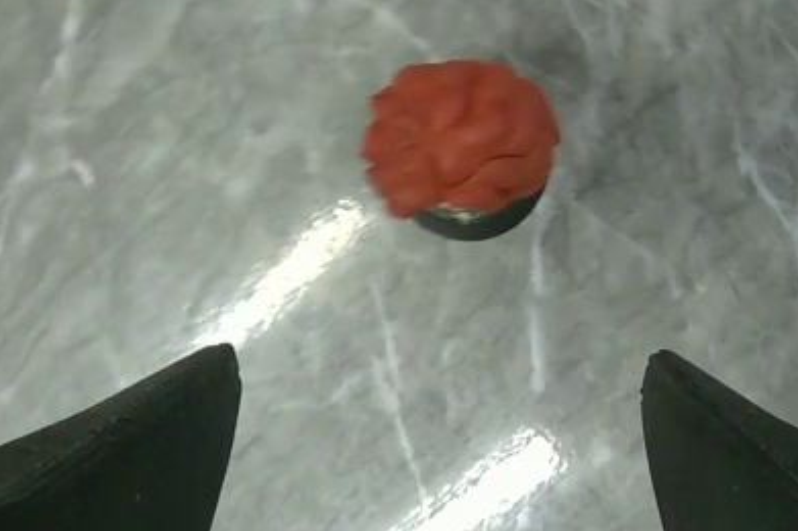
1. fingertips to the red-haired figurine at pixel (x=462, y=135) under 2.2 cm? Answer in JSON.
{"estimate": false}
